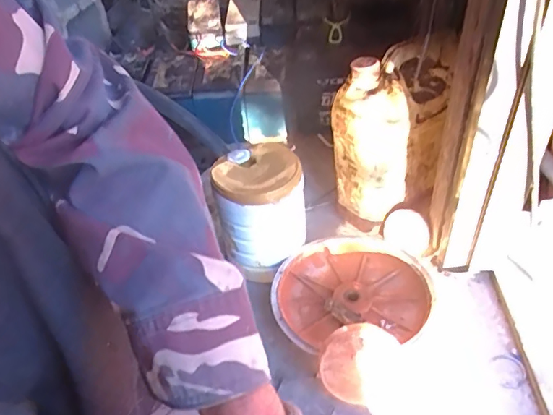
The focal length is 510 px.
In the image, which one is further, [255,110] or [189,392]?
[255,110]

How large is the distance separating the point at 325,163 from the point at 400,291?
384 mm

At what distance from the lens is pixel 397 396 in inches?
24.20

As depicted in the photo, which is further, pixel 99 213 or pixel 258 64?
pixel 258 64

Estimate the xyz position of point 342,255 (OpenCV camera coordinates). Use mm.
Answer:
(100, 73, 777)

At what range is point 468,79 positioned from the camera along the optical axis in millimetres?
566

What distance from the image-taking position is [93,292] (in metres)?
0.377

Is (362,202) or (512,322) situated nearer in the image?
(512,322)

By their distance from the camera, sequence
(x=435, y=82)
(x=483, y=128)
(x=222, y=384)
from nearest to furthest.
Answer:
(x=222, y=384), (x=483, y=128), (x=435, y=82)

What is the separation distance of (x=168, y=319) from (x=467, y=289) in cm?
56.9

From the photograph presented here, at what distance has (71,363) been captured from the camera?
15.31 inches

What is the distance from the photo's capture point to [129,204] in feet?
0.987

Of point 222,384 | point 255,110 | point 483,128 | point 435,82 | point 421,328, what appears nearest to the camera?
point 222,384

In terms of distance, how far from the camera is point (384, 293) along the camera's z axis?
28.20 inches

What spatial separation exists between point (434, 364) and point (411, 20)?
0.704m

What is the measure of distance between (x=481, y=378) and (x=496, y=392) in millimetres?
24

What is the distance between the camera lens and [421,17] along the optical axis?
998 mm

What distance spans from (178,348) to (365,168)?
0.521 metres

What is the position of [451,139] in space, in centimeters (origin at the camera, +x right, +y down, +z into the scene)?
(22.2, -8.7, 65.5)

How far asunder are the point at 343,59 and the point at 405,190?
0.292 meters

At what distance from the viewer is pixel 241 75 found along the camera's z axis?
1001 millimetres

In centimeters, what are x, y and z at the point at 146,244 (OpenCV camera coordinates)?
(-7.7, 2.2, 30.0)

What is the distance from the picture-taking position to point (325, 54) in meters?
0.963
